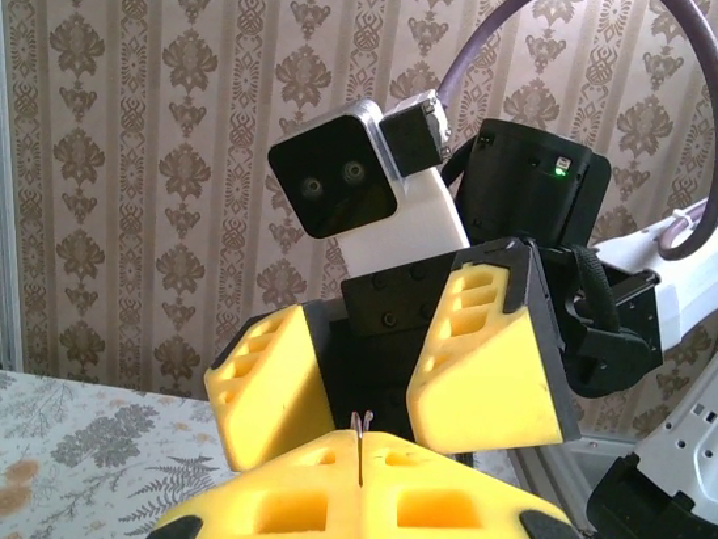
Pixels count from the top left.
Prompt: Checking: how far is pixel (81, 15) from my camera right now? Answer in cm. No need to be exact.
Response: 61 cm

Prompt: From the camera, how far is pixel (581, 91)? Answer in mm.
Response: 621 mm

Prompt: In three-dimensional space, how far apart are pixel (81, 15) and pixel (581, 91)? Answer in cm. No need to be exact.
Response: 62 cm

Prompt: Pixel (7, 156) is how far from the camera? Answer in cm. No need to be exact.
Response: 66 cm

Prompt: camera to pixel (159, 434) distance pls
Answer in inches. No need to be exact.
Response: 24 in

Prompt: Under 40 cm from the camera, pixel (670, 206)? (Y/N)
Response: N

